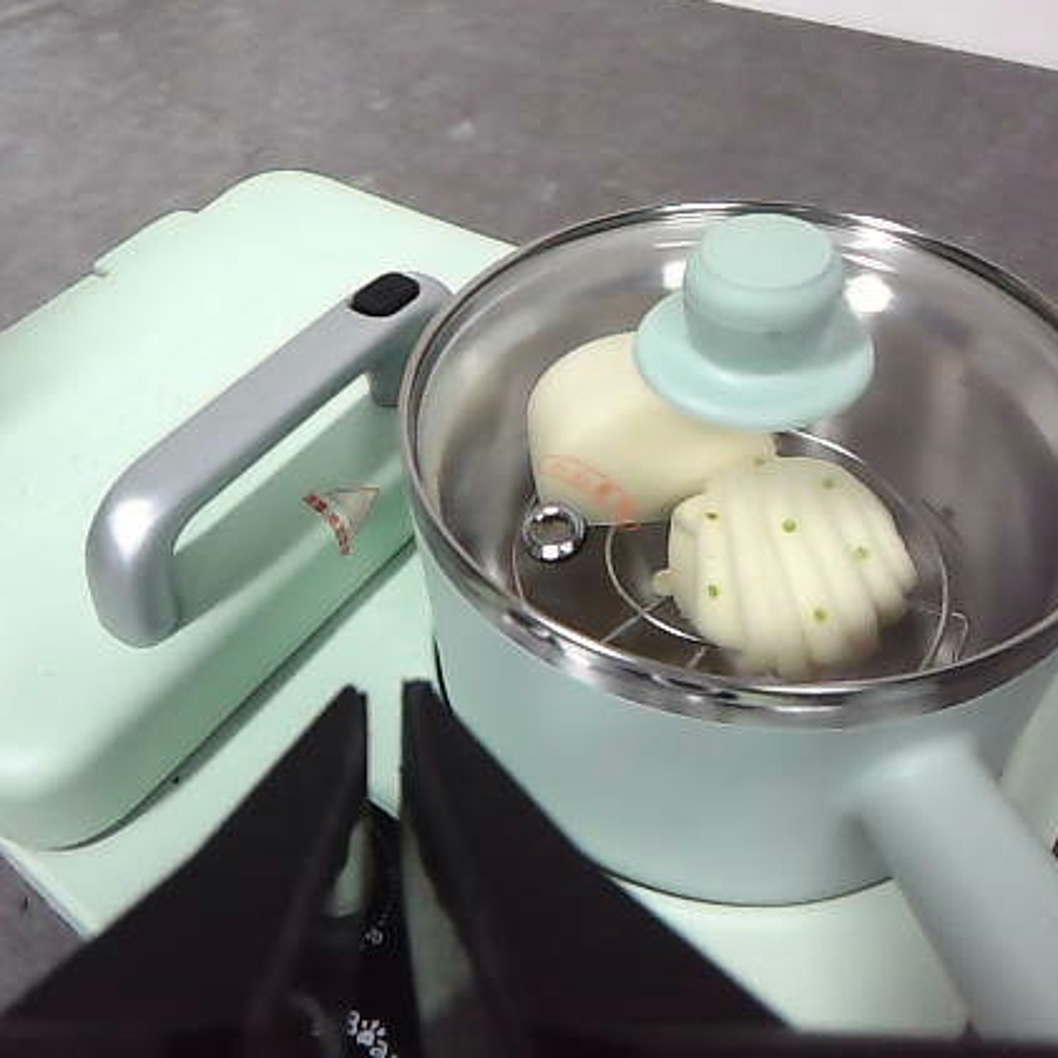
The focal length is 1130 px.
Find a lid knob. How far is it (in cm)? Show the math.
Pixel: (757, 348)
Edge pixels: (639, 368), (842, 294)
Apparent size = sqrt((842 - 639)**2 + (368 - 294)**2) = 216 px
Physical size ~ 4.3 cm
Distance = focal length * physical size / apparent size = 1130 * 4.3 / 216 = 22.5 cm
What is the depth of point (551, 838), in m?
0.088
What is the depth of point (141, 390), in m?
0.376
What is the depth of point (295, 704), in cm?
32.0
